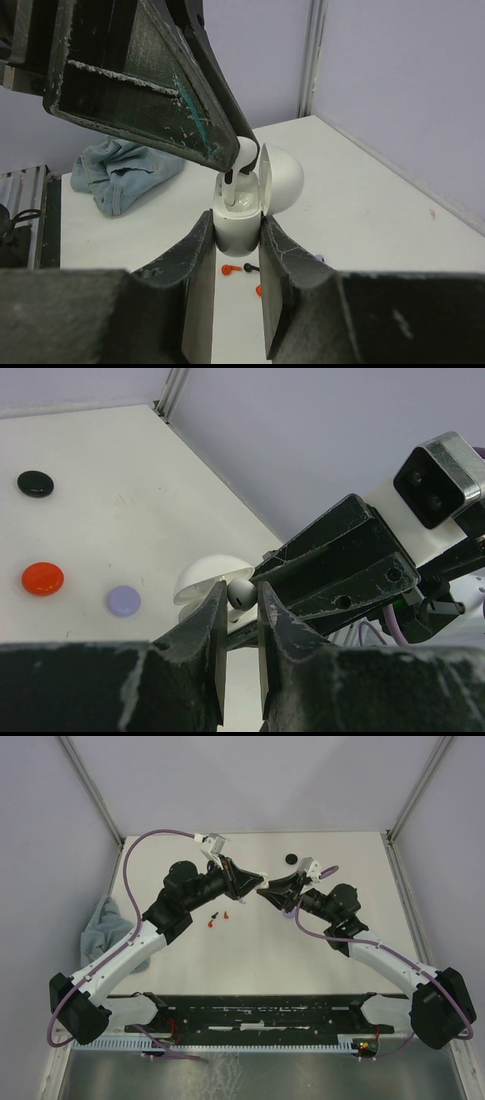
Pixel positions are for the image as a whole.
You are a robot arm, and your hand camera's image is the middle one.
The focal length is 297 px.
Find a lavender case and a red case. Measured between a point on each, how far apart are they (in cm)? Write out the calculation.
Lavender case: pixel (123, 600), depth ≈ 45.0 cm
Red case: pixel (42, 578), depth ≈ 40.4 cm
Difference across the image ≈ 10.0 cm
Depth difference = 45.0 − 40.4 = 4.6 cm
Total distance = √(difference across the image² + depth difference²) = √(10.0² + 4.6²) = 11.0 cm
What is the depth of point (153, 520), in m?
0.585
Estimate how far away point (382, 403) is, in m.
0.583
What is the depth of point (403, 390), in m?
0.558
